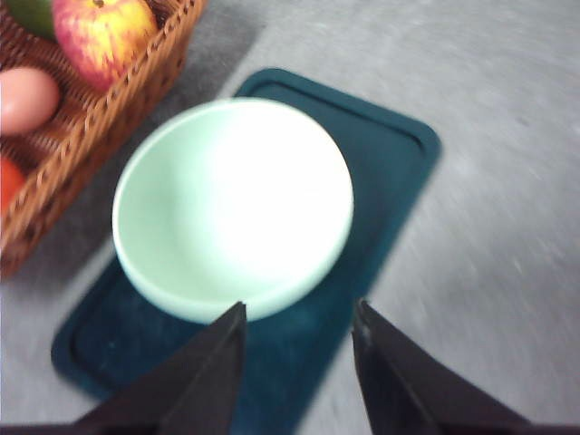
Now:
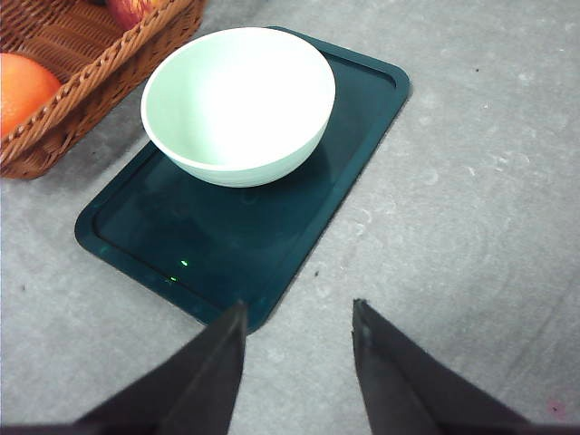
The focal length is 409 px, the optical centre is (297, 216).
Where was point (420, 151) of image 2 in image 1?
[456, 241]
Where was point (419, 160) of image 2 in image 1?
[454, 253]
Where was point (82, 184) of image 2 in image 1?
[57, 288]
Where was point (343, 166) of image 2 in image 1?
[361, 263]
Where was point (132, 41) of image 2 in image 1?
[100, 120]
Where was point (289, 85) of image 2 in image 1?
[294, 167]
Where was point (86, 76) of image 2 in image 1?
[45, 176]
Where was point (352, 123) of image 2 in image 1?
[371, 202]
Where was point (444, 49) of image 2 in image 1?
[482, 92]
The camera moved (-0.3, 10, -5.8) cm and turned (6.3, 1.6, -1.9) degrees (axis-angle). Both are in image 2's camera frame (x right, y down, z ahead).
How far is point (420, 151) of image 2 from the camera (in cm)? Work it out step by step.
Match in image 1: (456, 241)
Lens distortion: small
With the camera's turn undone = (456, 241) rotated by (-6.3, -1.6, 1.9) degrees = (443, 291)
Disparity in y = 291 - 151 = 140 px
Pixels from centre = 291 - 216 = 75 px
Depth = (focal length * move down - pixels from centre * move ahead) / disparity = (409 * 10 - 75 * (-5.8)) / 140 = (4090 - (-435)) / 140 = 4525 / 140 = 32.3 cm
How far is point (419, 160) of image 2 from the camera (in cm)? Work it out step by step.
Match in image 1: (454, 253)
Lens distortion: small
With the camera's turn undone = (454, 253) rotated by (-6.3, -1.6, 1.9) degrees = (441, 303)
Disparity in y = 303 - 160 = 143 px
Pixels from centre = 303 - 216 = 87 px
Depth = (focal length * move down - pixels from centre * move ahead) / disparity = (409 * 10 - 87 * (-5.8)) / 143 = (4090 - (-504.6)) / 143 = 4594.6 / 143 = 32.1 cm
